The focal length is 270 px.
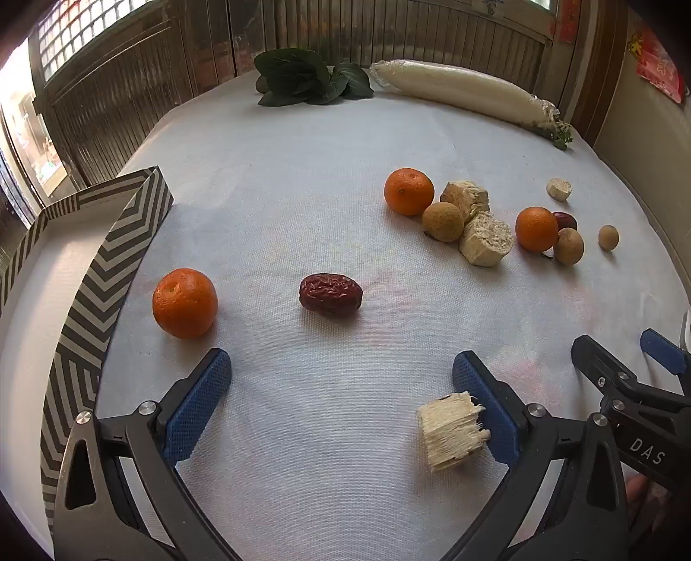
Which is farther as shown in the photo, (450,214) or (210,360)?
(450,214)

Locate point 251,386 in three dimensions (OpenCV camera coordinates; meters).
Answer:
(-0.039, 0.045, 0.105)

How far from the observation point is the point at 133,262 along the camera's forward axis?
13.4 centimetres

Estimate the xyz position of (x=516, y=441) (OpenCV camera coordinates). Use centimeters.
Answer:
(5.2, 4.7, 5.6)

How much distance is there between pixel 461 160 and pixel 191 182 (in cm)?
24.6

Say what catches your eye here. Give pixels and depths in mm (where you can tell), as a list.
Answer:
- mandarin [185, 302]: 100 mm
- red date [331, 294]: 116 mm
- chevron-patterned box [108, 268]

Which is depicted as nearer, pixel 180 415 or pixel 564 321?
pixel 180 415

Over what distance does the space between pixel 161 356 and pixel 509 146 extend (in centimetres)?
38.8

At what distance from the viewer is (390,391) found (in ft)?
0.343

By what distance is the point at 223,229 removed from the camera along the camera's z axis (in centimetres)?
15.8

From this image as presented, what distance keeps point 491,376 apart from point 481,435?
0.024 m

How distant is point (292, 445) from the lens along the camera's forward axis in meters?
0.091

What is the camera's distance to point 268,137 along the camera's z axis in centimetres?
23.5

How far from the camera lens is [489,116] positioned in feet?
1.010

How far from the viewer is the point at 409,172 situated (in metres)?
0.152

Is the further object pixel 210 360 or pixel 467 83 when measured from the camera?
pixel 467 83

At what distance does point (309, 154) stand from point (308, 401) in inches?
7.66

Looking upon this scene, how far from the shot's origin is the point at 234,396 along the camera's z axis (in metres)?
0.101
